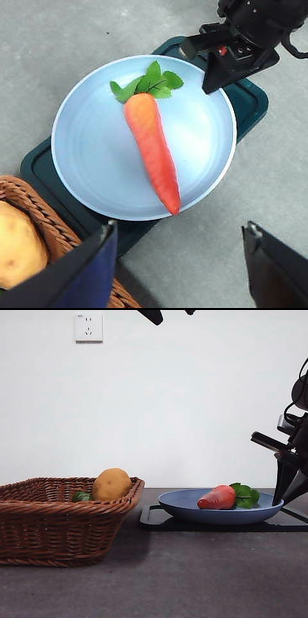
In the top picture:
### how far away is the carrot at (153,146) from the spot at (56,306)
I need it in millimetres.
Roughly 325 mm.

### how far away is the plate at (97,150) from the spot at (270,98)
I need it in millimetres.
Roughly 216 mm.

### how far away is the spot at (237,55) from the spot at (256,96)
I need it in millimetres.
Roughly 120 mm.

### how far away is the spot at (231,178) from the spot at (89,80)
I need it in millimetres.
Roughly 201 mm.

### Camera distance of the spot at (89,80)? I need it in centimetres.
Somewhere near 45.2 cm.

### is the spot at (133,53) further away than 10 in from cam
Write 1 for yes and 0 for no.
1

